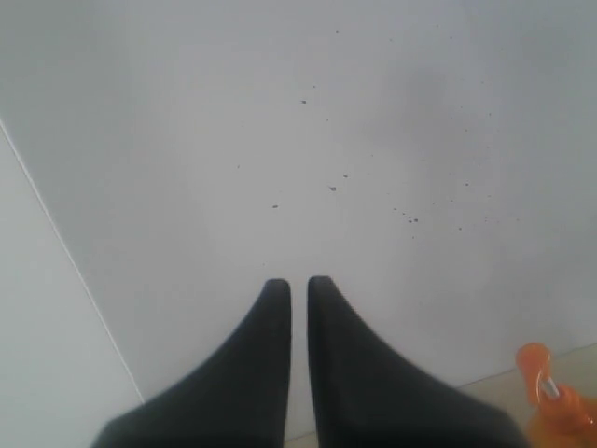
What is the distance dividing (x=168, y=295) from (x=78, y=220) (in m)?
0.163

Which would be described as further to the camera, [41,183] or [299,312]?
[41,183]

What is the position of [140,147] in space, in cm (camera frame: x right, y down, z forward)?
(-20.4, -7.4, 60.0)

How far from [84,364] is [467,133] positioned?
64.6 centimetres

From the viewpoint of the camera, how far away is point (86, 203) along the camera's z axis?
620 mm

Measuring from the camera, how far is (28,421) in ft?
2.244

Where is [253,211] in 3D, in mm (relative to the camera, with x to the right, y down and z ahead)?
(-62, 11, 649)

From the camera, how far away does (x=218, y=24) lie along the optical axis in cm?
55.8

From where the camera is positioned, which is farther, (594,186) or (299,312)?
(594,186)

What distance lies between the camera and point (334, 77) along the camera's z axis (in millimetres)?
596

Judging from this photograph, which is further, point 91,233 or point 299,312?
point 91,233

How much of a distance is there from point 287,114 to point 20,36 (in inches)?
12.85

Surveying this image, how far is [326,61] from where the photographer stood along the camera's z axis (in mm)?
588

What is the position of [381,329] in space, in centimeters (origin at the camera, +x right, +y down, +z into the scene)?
(13.8, 20.5, 74.8)

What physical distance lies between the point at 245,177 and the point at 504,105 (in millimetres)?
368

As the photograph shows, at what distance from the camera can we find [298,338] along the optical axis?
8.1cm

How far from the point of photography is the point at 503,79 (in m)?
0.623

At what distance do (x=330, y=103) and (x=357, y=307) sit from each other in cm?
32.5

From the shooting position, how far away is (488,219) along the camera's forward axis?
27.42 inches

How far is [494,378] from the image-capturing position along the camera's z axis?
797mm

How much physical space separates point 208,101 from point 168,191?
0.446 ft
